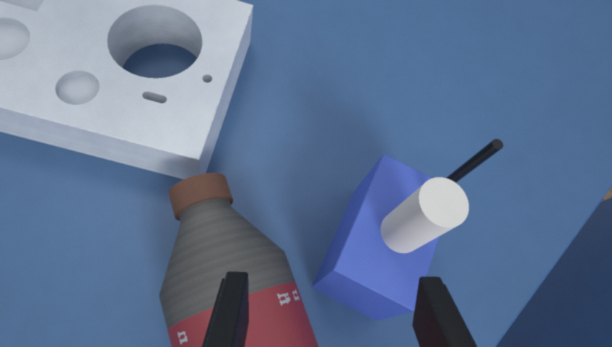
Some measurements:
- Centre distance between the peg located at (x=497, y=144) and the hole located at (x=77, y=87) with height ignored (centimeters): 19.1
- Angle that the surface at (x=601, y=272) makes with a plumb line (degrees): 0
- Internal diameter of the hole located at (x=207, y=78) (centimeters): 0.6
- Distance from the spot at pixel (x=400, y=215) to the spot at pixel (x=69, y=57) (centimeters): 19.4
